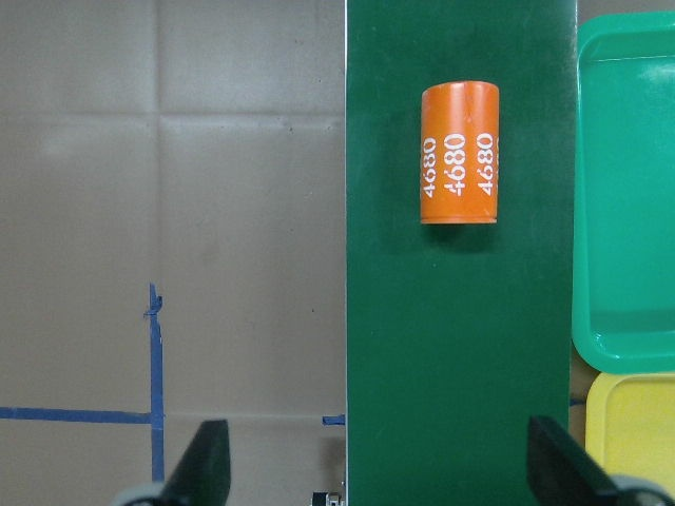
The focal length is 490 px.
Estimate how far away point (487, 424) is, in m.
0.323
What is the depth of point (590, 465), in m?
0.116
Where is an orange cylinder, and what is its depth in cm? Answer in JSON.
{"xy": [460, 111], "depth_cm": 27.5}
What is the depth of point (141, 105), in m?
0.392
